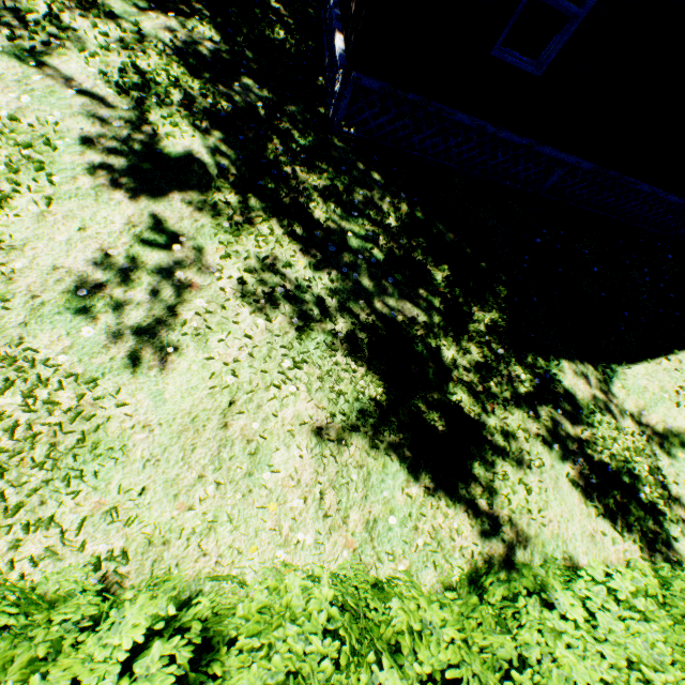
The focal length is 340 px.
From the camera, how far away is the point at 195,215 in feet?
14.8

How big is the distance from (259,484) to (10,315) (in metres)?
2.86

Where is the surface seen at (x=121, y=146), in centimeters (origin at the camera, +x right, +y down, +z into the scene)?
(-296, -263, 459)

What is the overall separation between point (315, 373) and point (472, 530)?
251 cm

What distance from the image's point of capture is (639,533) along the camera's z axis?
464 cm

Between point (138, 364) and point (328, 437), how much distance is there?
6.80 ft

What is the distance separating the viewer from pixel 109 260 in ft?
12.6

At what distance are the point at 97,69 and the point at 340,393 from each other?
19.6 ft

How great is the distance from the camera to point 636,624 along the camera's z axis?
2160 mm

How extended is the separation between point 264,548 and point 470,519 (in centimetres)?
231

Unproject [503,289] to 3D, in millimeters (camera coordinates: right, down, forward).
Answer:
(2794, -919, 5941)

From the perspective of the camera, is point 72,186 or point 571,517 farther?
point 571,517

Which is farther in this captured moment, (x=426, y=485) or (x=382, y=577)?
(x=426, y=485)

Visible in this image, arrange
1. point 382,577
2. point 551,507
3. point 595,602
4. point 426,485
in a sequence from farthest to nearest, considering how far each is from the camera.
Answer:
1. point 551,507
2. point 426,485
3. point 382,577
4. point 595,602

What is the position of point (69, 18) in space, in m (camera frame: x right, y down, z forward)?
(-4.28, -5.06, 5.36)

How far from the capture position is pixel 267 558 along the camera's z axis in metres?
3.08

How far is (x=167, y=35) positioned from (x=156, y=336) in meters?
5.94

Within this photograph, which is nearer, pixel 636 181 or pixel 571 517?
pixel 571 517

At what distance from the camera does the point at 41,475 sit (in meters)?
2.81

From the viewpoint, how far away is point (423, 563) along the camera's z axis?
350 centimetres

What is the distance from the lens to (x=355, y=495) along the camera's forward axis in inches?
142

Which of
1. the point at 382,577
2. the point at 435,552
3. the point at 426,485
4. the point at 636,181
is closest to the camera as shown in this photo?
the point at 382,577

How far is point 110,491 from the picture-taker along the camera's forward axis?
292 cm
